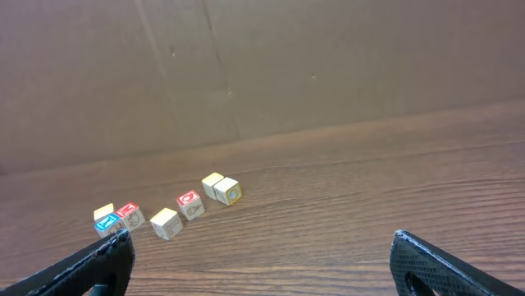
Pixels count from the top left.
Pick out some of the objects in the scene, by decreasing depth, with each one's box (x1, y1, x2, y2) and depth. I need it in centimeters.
- wooden letter block: [202, 173, 224, 200]; 44.9 cm
- wooden letter block: [94, 203, 113, 223]; 43.5 cm
- wooden letter block: [115, 202, 145, 231]; 42.1 cm
- wooden letter block: [214, 178, 242, 206]; 41.9 cm
- wooden letter block: [177, 191, 205, 220]; 41.0 cm
- wooden letter block: [95, 213, 126, 238]; 40.1 cm
- wooden letter block: [150, 208, 183, 240]; 37.8 cm

